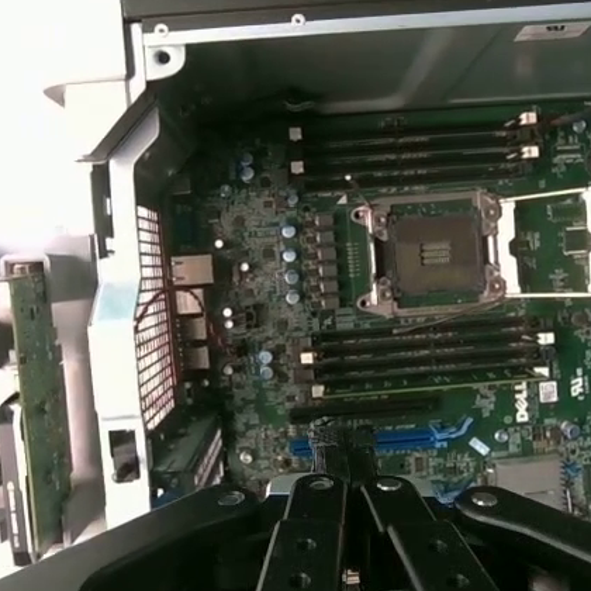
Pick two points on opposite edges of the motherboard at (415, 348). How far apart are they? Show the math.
Physical size: about 23.4 cm
Opposite edges: (403, 114), (422, 480)
Size in the image = sqrt((422 - 403)^2 + (480 - 114)^2) = 366 px
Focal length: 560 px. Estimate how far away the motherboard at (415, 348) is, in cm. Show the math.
Distance = focal length * physical size / size in the image = 560 * 23.4 / 366 = 35.8 cm
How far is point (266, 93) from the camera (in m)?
0.310
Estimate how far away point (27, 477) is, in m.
0.292
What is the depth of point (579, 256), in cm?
35.5
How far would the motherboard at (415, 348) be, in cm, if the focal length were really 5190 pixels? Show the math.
Distance = focal length * physical size / size in the image = 5190 * 23.4 / 366 = 331.8 cm
